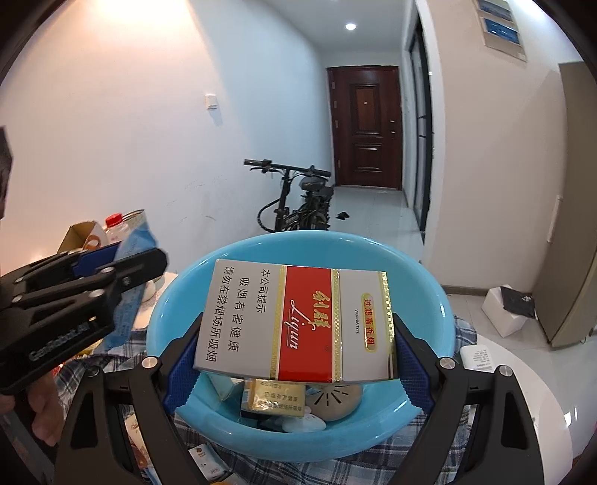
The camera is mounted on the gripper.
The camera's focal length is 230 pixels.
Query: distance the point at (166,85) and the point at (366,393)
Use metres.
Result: 1.276 m.
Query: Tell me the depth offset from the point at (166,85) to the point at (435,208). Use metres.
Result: 0.488 m.
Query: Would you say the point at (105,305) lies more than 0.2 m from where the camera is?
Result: No.
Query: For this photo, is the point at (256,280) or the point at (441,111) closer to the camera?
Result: The point at (256,280).
